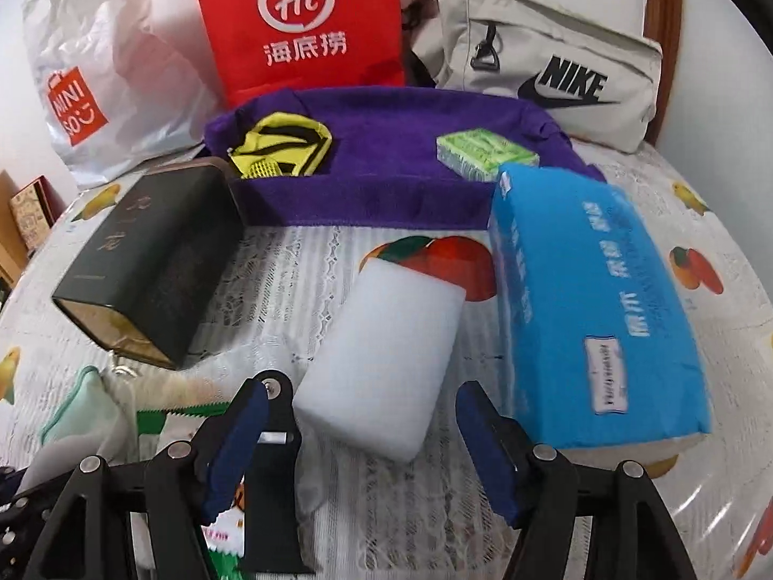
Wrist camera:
1. Estimate the camera's range to the purple towel at (356, 181). [metres]
The purple towel at (356, 181) sits about 0.194 metres away.
2. How wide is the white sponge block at (371, 386) where the fingers would close on it, in metres?
0.049 metres, roughly.
3. How far is the white sponge block at (371, 386) located from the grey Nike bag at (484, 36), in metres?
That's roughly 0.379 metres.
4. what depth is the white sponge block at (371, 386) at
[metres]
I'd say 0.120 metres.
5. How much distance separates the camera from the grey Nike bag at (484, 36), in metres?
It's about 0.261 metres away.
